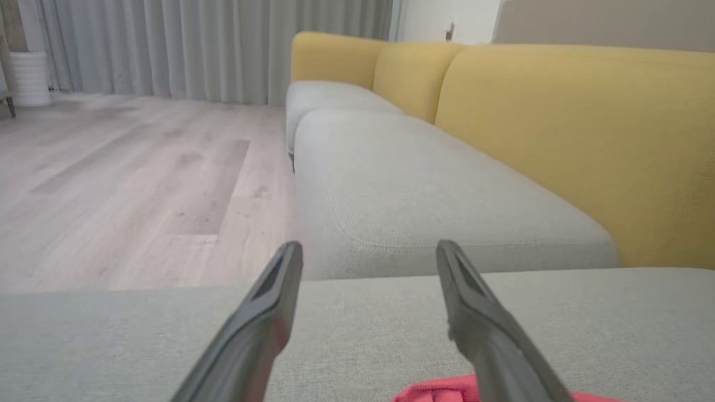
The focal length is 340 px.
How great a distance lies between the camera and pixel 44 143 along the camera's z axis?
5.732 ft

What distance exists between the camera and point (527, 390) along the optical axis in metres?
0.059

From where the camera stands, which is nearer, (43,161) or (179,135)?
(43,161)

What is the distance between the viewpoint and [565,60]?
0.872m

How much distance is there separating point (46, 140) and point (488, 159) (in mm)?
2156

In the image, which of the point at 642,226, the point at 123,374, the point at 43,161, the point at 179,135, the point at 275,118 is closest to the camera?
the point at 123,374

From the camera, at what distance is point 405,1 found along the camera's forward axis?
9.598ft

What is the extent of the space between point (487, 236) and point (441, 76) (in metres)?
1.175

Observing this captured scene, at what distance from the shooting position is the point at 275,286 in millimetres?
86

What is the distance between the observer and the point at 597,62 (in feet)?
2.553

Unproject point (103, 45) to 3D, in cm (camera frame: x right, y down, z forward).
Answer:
(-213.9, -131.4, 296.2)

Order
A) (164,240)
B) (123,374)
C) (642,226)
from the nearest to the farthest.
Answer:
(123,374) < (642,226) < (164,240)

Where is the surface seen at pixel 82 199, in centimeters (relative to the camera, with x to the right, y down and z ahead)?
(-98.5, -0.4, 123.4)

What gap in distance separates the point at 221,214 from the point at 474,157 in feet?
2.881

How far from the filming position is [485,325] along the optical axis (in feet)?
0.243

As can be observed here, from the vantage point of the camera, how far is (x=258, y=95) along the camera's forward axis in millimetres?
3337

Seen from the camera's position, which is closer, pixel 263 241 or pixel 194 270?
pixel 194 270

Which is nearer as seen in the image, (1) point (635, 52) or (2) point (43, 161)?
(1) point (635, 52)

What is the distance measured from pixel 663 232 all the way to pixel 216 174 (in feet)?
5.134

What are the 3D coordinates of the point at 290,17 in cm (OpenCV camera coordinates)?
(-59.7, -162.1, 315.1)

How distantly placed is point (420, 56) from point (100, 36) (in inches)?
110.02

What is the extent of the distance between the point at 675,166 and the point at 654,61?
0.237 m

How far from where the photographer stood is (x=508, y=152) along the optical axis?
3.382 ft
